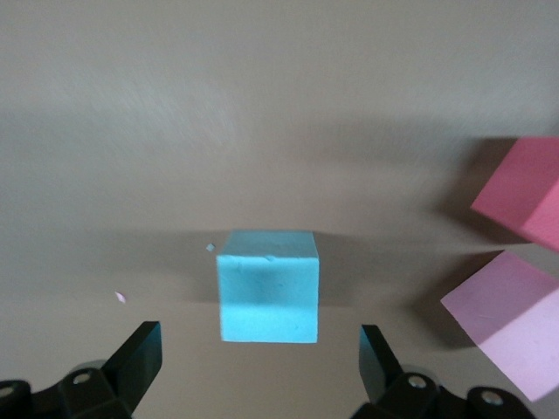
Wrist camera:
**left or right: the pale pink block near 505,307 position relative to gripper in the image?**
Right

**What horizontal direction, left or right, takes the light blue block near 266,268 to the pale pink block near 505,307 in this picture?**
Right

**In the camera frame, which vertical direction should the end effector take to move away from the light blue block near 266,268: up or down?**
Down

